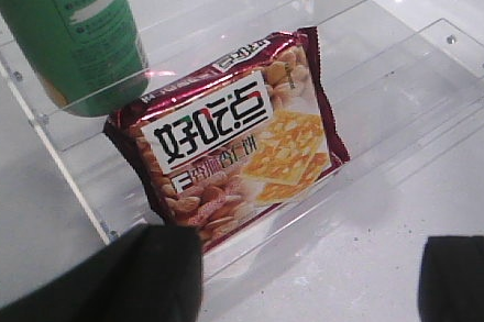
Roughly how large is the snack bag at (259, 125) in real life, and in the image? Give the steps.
True span ~ 13.5 cm
Edges: (145, 190), (322, 90)
Apparent span = sqrt((322 - 145)**2 + (190 - 90)**2) = 203 px
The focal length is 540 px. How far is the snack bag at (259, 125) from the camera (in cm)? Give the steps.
Depth = focal length * true span / apparent span = 540 * 13.5 / 203 = 35.9 cm
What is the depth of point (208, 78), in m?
0.331
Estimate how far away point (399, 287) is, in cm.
37.7
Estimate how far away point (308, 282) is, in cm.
38.0
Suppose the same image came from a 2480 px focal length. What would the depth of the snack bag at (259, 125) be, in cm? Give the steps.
Depth = focal length * true span / apparent span = 2480 * 13.5 / 203 = 164.9 cm
